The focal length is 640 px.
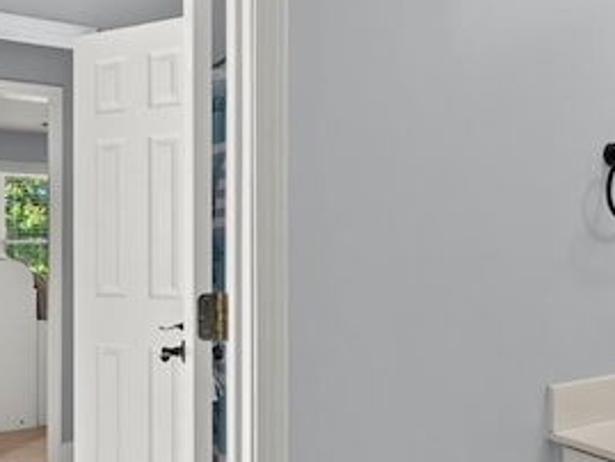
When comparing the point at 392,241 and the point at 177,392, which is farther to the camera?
the point at 177,392

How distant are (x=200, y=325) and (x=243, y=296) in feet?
0.47

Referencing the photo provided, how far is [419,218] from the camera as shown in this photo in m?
1.36

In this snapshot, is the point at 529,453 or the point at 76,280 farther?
the point at 76,280

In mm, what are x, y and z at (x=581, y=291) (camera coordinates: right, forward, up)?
(670, 1616, -150)

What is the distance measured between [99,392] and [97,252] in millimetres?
566

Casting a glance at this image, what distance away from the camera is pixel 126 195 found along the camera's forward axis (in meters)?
2.50

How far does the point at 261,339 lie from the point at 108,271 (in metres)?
1.55

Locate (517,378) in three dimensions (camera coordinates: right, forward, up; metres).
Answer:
(0.48, 1.50, -0.34)

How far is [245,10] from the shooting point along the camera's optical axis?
3.84ft

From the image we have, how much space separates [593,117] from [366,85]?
689mm

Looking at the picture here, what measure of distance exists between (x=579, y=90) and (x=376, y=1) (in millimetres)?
628

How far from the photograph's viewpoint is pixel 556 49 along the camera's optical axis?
158cm

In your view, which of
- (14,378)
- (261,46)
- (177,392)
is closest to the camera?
(261,46)

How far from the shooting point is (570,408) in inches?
61.5

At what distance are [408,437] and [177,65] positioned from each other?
5.50 feet

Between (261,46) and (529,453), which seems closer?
(261,46)

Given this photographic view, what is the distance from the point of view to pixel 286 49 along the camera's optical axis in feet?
3.91

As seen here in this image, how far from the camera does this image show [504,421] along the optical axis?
1.47m

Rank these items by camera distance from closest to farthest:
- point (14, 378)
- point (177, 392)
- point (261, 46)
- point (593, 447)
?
point (261, 46) < point (593, 447) < point (177, 392) < point (14, 378)

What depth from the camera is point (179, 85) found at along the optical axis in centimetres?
241

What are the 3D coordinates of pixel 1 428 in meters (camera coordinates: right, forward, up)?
(-2.04, 4.15, -1.31)

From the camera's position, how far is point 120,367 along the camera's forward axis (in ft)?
8.30
